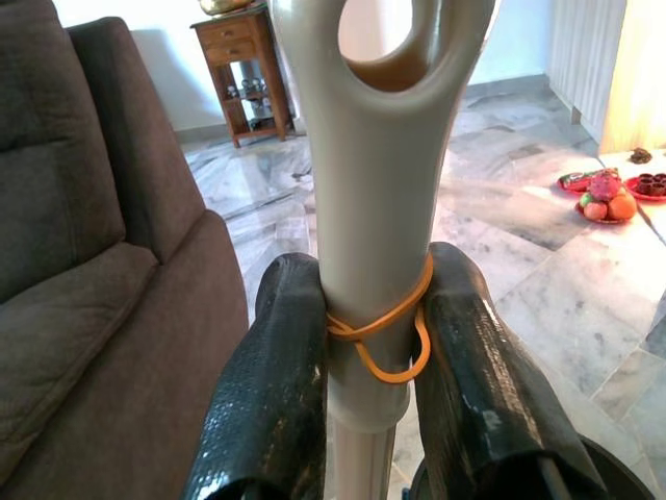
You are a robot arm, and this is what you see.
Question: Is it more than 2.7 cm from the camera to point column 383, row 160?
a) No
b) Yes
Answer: b) Yes

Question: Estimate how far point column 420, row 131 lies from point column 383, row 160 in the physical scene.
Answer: 0.7 cm

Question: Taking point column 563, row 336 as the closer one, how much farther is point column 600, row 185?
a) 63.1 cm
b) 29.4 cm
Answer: b) 29.4 cm

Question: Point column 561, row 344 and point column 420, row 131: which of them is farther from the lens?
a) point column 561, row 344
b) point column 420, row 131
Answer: a) point column 561, row 344

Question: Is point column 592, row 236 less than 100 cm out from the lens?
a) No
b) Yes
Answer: a) No

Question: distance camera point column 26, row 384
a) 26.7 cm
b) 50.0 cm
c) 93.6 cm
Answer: b) 50.0 cm

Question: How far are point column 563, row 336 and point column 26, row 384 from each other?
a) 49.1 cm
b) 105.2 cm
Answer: b) 105.2 cm

